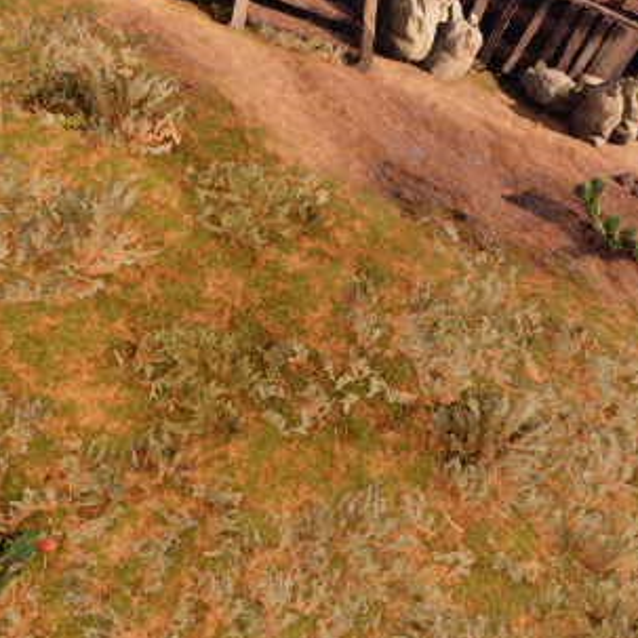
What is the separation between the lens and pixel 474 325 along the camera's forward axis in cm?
395

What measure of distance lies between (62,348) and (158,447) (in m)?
0.68

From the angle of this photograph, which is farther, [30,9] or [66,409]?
[30,9]

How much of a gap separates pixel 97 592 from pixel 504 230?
3.50 meters

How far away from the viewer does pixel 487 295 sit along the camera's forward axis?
399cm

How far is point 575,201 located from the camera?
5.71 meters

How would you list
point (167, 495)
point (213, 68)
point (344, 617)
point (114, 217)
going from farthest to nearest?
1. point (213, 68)
2. point (114, 217)
3. point (167, 495)
4. point (344, 617)

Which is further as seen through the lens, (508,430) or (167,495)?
(508,430)

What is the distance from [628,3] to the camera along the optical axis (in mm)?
9429

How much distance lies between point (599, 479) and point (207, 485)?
2.03 meters

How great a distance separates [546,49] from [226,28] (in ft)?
13.8

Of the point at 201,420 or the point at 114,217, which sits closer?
the point at 201,420

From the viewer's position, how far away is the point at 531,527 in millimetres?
3201

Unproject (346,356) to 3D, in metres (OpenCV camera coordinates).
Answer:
(0.13, 0.19, 3.42)

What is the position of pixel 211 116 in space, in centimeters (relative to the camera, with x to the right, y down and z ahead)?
(-68, -127, 420)

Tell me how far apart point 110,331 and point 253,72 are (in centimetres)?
261

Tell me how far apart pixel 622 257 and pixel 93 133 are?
391 centimetres

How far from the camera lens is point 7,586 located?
2.15 m

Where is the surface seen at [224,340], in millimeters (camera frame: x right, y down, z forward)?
(-448, 99, 3148)

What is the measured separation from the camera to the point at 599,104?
22.4ft

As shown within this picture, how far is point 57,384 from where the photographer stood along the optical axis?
289 cm

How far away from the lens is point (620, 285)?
492 centimetres

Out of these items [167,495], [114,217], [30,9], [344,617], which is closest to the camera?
[344,617]
